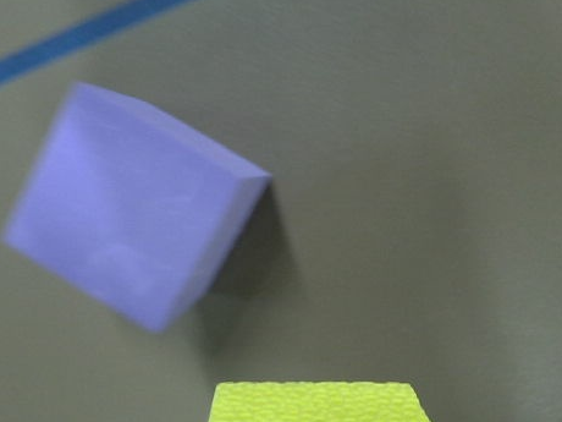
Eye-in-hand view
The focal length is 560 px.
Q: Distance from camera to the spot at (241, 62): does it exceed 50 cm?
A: nope
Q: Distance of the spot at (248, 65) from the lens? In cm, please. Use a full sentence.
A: From the lens, the spot at (248, 65) is about 25.3 cm away.
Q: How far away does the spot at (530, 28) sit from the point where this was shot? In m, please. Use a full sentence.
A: The camera sees the spot at (530, 28) at a depth of 0.231 m.
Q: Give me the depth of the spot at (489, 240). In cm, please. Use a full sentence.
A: The camera sees the spot at (489, 240) at a depth of 24.3 cm.
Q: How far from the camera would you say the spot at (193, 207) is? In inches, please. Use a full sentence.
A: The z-distance from the camera to the spot at (193, 207) is 7.8 in.
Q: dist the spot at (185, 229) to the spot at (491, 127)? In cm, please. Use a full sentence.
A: The vector from the spot at (185, 229) to the spot at (491, 127) has a length of 13.4 cm.
